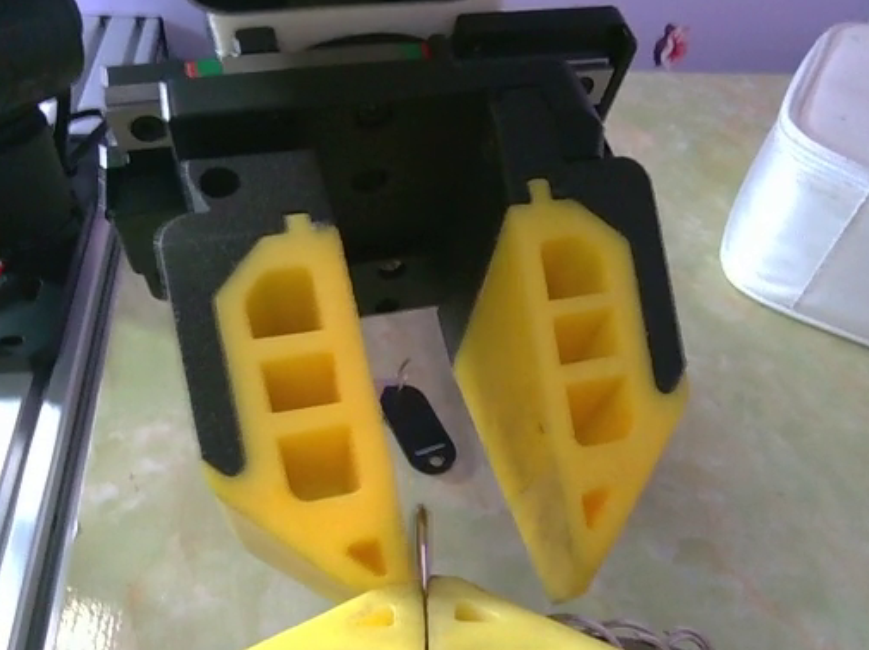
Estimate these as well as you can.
fingertips to the black-headed key, forward component along the tool axis only? In cm, please. Number only. 18.7
